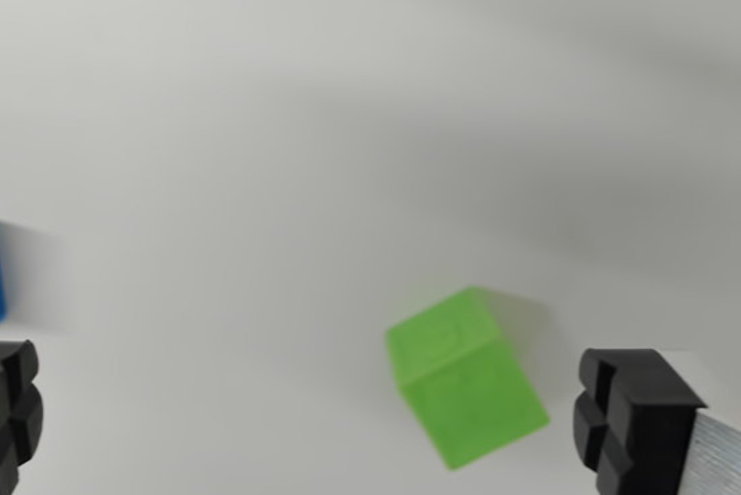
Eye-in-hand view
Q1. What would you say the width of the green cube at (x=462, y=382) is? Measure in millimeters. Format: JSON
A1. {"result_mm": 51}

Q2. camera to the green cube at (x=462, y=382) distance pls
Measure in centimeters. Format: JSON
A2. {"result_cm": 30.0}

